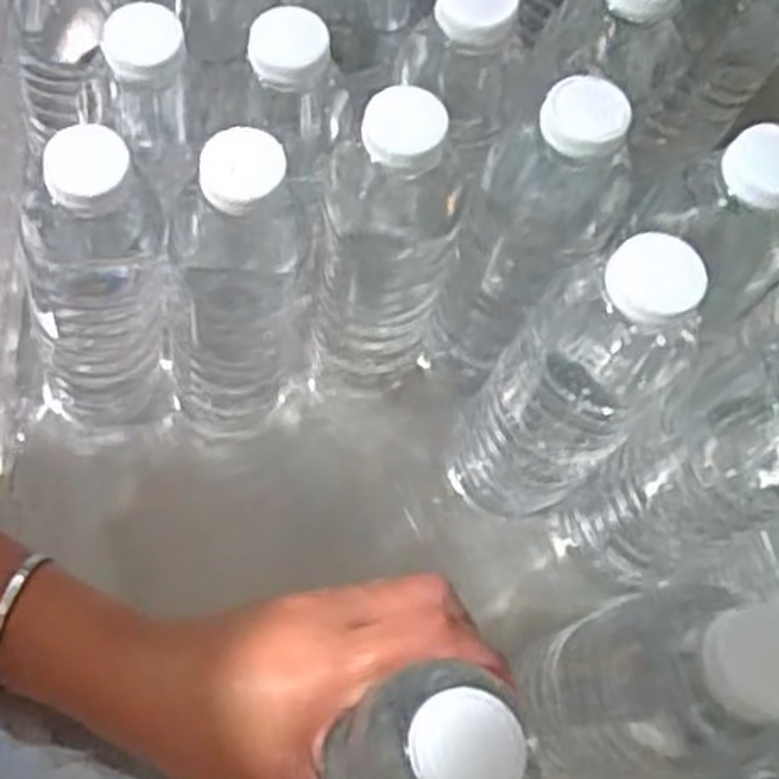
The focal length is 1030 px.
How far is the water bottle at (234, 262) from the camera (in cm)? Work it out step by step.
Edge pixels: (234, 125), (234, 438)
True span ≈ 14.0 cm
Span in the image = 438 - 125 = 313 px
Distance from the camera = focal length · true span / span in the image = 1030 · 14.0 / 313 = 46.1 cm
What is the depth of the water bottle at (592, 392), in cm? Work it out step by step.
Edge pixels: (691, 245), (463, 502)
True span ≈ 14.6 cm
Span in the image = √((691 - 463)² + (502 - 245)²) = 344 px
Distance from the camera = focal length · true span / span in the image = 1030 · 14.6 / 344 = 43.7 cm
